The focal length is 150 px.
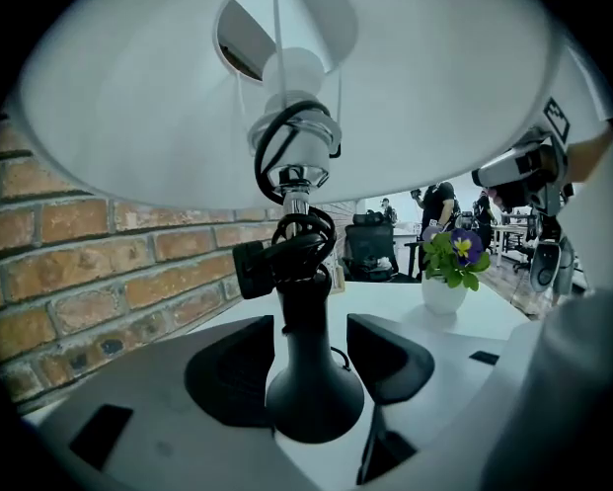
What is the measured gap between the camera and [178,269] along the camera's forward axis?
0.697 ft

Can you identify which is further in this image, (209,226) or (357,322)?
(209,226)

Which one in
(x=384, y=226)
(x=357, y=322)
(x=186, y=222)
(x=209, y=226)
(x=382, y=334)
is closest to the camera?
(x=382, y=334)

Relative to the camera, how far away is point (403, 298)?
11.06 inches

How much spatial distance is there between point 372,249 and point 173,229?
1.55 metres

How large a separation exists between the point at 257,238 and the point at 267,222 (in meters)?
0.07

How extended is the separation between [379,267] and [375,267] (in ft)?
0.12

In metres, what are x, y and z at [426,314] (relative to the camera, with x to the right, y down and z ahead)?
(0.218, 0.127, 0.212)

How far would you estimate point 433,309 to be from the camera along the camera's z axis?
0.21 meters

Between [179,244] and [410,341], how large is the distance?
1.051ft

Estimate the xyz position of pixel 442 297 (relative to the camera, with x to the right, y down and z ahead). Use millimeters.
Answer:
(218, 85, 182)

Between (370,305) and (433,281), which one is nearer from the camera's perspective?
(433,281)

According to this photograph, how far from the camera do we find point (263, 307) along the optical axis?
322mm

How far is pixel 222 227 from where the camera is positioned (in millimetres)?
302

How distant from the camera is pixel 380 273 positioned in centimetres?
120.1

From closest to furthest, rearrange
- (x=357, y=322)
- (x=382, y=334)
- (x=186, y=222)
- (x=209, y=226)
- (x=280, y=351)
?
(x=382, y=334) < (x=357, y=322) < (x=280, y=351) < (x=186, y=222) < (x=209, y=226)

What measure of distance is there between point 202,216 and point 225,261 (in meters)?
0.11

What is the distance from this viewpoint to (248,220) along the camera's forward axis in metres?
0.37

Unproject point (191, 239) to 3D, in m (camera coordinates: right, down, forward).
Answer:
(-0.213, -0.010, 0.236)

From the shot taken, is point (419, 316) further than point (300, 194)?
Yes

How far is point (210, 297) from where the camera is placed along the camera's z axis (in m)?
0.27

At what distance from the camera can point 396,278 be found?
1.16m

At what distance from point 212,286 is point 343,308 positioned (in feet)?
0.89
